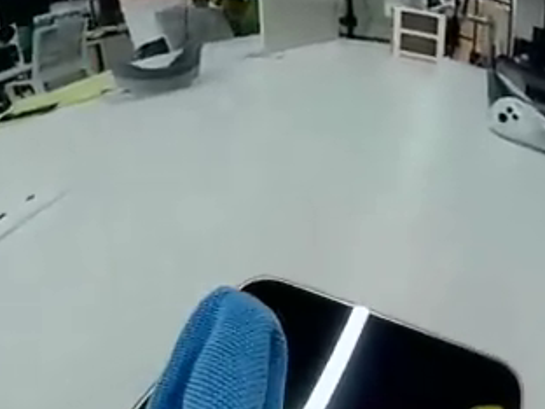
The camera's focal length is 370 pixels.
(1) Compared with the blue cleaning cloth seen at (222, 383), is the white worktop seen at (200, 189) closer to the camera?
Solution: nope
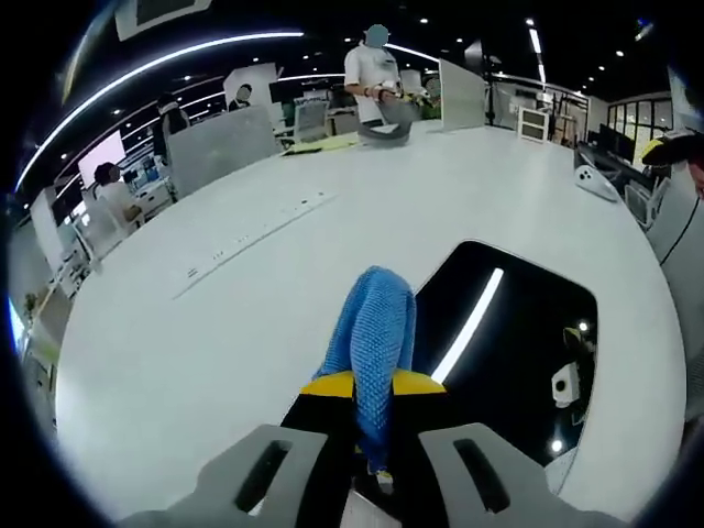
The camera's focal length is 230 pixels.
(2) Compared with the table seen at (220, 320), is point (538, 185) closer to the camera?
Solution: nope
